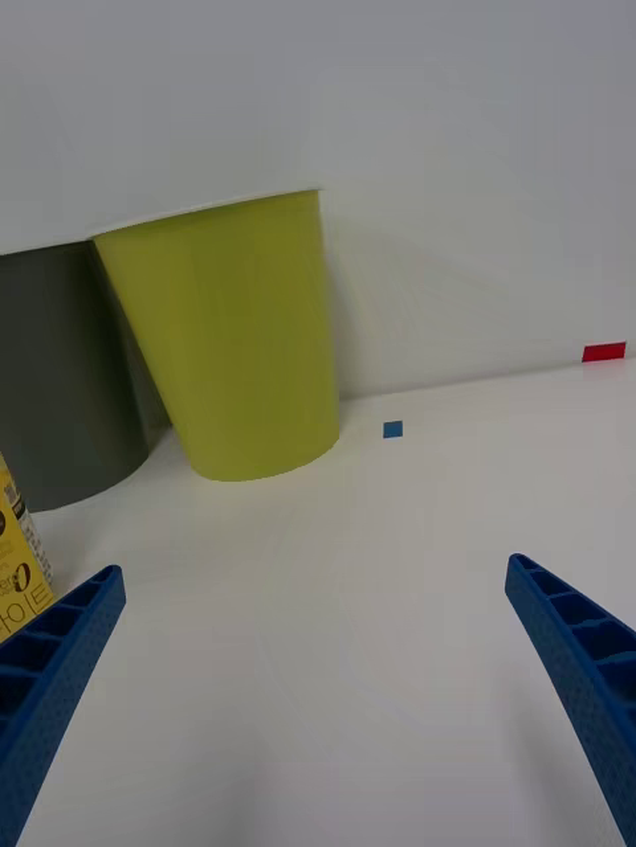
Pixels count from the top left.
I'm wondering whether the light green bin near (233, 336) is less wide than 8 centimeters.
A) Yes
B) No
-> B
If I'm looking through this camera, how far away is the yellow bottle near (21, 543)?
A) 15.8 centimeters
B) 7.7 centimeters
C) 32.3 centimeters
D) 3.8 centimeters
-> C
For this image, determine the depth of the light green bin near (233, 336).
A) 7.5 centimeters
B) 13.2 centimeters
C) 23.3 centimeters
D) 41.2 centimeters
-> D
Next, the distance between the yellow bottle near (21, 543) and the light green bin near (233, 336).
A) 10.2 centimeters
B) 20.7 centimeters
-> B
